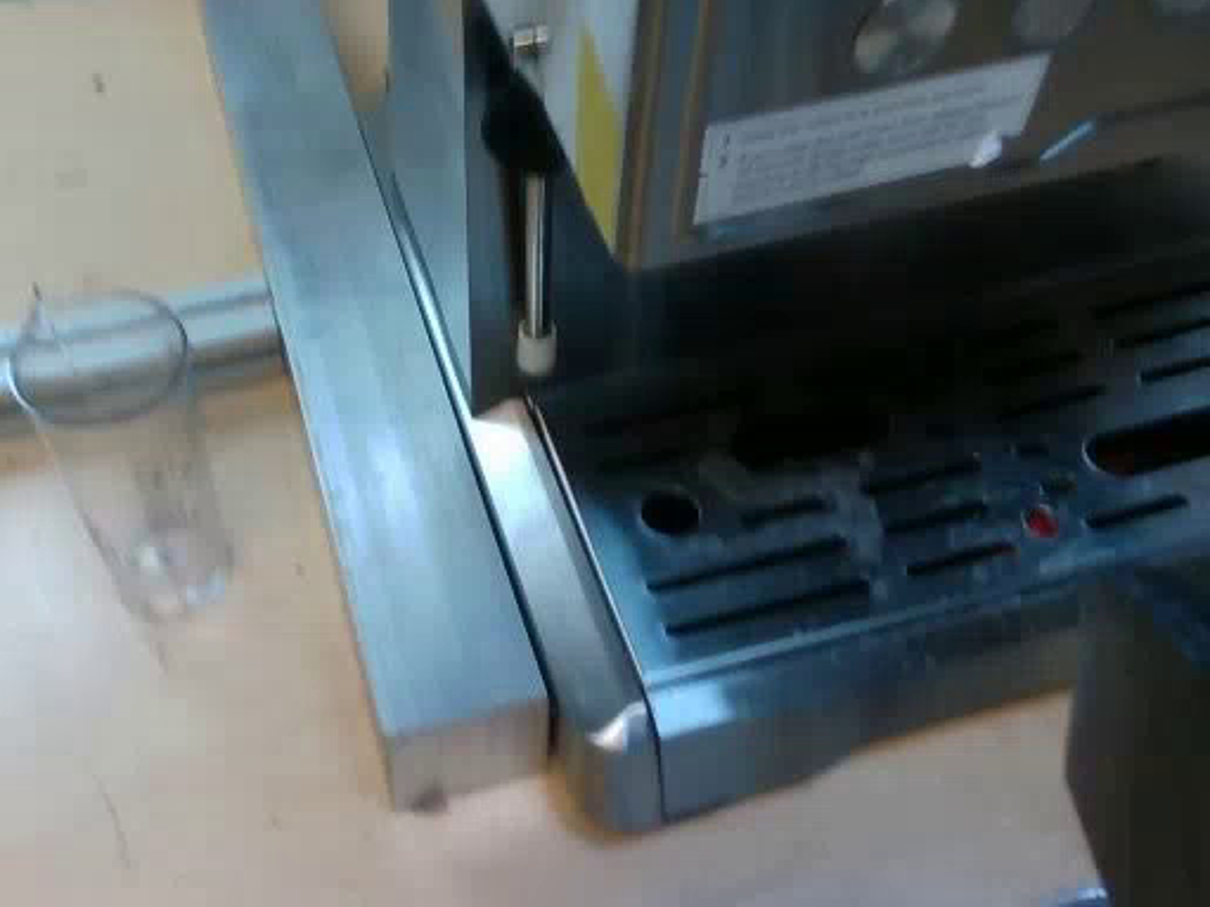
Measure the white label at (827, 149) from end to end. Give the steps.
Real size ≈ 6.7 cm
Edge pixels: (701, 176), (1030, 106)
Size in pixels = sqrt((1030 - 701)^2 + (176 - 106)^2) = 336 px
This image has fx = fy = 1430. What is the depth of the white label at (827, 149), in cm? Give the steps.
Depth = focal length * real size / size in pixels = 1430 * 6.7 / 336 = 28.5 cm
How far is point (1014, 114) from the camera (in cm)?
28.0
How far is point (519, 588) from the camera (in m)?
0.450
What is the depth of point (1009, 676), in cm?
44.4
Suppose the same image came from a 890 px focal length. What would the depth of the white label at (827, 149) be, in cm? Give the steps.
Depth = focal length * real size / size in pixels = 890 * 6.7 / 336 = 17.7 cm
